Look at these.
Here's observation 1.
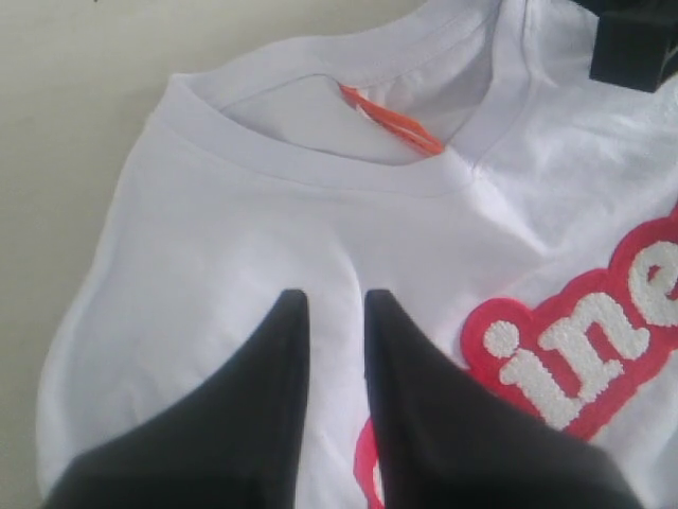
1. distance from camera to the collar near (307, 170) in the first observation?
228 mm.
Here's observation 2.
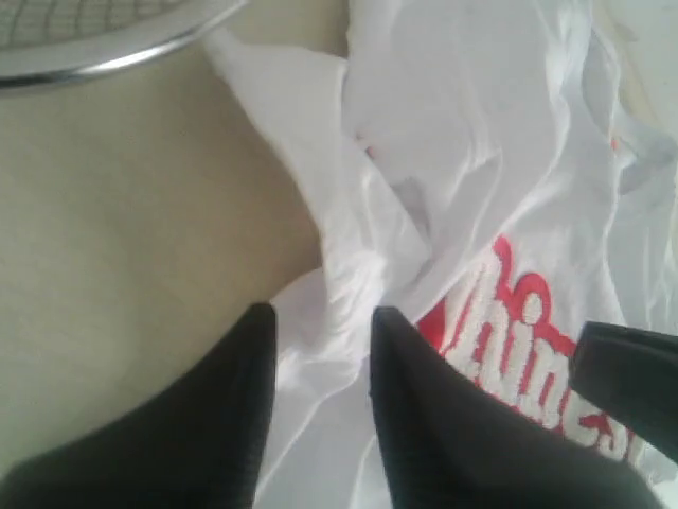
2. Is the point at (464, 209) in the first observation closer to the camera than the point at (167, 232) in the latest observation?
No.
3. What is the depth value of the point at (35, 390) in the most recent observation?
134 mm.
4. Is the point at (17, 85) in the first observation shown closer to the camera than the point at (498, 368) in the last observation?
Yes.
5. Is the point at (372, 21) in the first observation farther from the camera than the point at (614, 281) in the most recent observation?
No.
